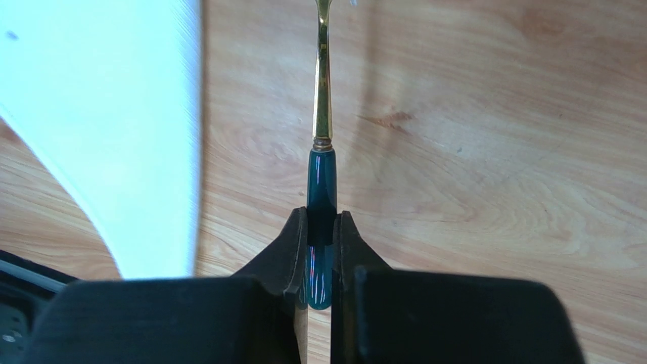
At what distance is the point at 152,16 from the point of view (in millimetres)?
173

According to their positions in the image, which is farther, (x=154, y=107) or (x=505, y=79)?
(x=154, y=107)

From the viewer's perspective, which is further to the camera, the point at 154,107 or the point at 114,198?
the point at 114,198

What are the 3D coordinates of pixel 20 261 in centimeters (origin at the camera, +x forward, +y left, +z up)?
(28.5, 26.4, -7.1)

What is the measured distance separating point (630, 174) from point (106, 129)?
29.3 centimetres

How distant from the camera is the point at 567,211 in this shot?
6.68 inches

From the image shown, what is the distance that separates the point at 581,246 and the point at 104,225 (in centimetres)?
30.9

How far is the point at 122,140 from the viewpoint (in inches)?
8.17

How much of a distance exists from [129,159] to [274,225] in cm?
10.5

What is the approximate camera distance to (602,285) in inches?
7.14

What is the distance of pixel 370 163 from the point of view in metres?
0.182

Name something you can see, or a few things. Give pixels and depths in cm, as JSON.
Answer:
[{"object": "spoon", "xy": [323, 106], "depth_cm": 13.3}]

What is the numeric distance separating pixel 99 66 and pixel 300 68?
122mm

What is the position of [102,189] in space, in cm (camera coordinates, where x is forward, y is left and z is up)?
(22.7, 15.3, -0.6)

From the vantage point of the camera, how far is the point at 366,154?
180 millimetres

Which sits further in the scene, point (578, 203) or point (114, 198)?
point (114, 198)

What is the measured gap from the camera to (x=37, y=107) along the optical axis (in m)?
0.211

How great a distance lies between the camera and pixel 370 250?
97mm
